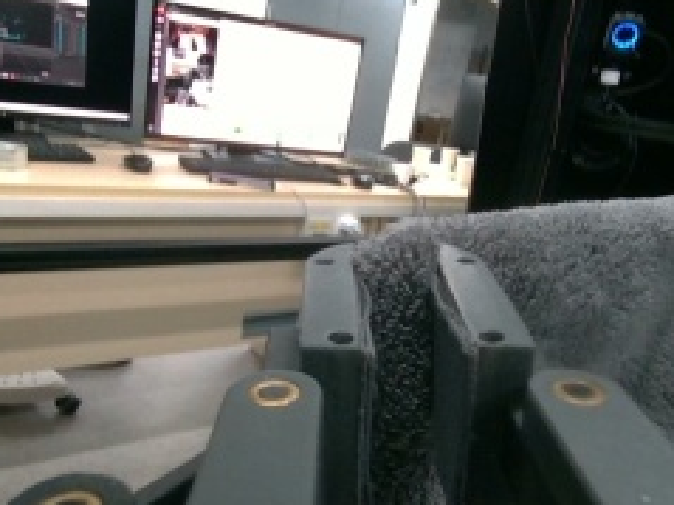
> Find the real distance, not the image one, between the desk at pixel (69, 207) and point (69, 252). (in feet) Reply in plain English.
Around 0.9 ft, point to point.
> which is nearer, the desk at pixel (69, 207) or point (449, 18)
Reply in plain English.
Closer: the desk at pixel (69, 207)
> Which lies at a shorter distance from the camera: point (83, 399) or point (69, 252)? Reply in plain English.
It looks like point (69, 252) is nearer.
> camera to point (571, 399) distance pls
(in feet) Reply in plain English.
It's 0.2 ft away.
